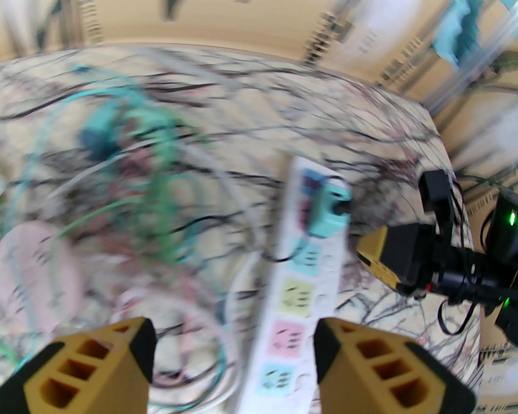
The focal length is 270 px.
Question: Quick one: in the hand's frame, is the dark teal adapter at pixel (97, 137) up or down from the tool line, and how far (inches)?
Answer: Up 1.2in.

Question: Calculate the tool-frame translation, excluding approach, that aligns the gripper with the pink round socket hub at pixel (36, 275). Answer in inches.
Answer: Left 6.7in, down 2.3in.

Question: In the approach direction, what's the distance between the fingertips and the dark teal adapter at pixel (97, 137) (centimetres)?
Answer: 18.1cm.

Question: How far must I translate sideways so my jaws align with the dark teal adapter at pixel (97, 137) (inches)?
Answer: Left 4.9in.

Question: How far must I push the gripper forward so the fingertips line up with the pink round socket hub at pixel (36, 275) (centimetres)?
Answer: 7.7cm.

